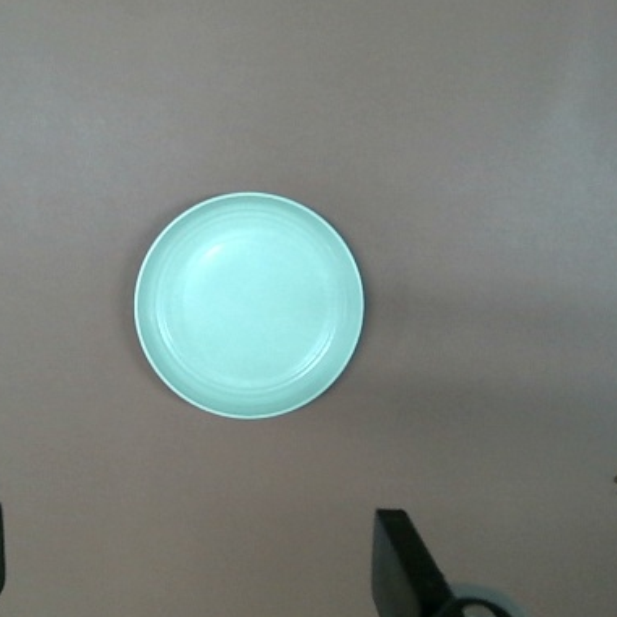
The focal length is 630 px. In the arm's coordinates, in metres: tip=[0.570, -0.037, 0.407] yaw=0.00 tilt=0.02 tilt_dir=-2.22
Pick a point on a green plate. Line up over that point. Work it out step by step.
Green plate: pixel (248, 287)
Spot straight below the gripper: (224, 324)
Gap right in the picture ≈ 0.023 m
Gap up in the picture ≈ 0.033 m
Picture right, in the arm's axes = (cos(yaw), sin(yaw)) = (cos(0.00), sin(0.00)) = (1.000, 0.000)
Picture up, in the arm's axes = (-sin(yaw), cos(yaw)) = (0.000, 1.000)
Move = gap right * picture right + gap up * picture up = 0.023 * (1.000, 0.000) + 0.033 * (0.000, 1.000) = (0.023, 0.033) m
Target = tip + move = (0.570, -0.037) + (0.023, 0.033) = (0.593, -0.004) m
Length of the move = sqrt(0.023^2 + 0.033^2) = 0.040 m
Lined up before the move (within 0.02 m)? 0.040 >= 0.02, so no
